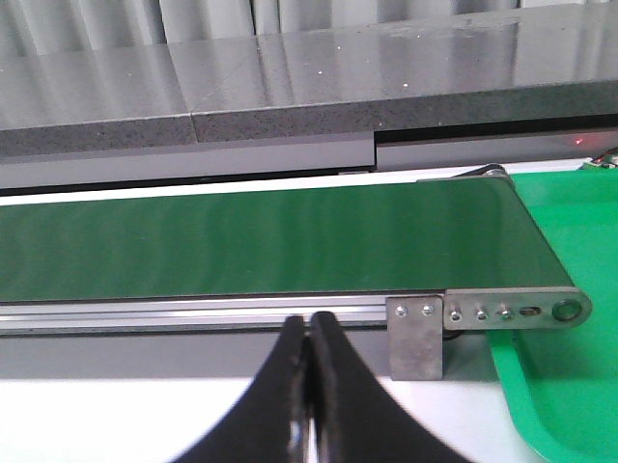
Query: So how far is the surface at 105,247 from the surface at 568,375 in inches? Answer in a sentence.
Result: The distance of the surface at 105,247 from the surface at 568,375 is about 13.3in.
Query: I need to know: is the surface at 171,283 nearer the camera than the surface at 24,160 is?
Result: yes
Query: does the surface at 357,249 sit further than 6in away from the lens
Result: yes
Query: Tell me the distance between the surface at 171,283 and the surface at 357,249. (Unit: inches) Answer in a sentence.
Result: The distance from the surface at 171,283 to the surface at 357,249 is 5.1in.
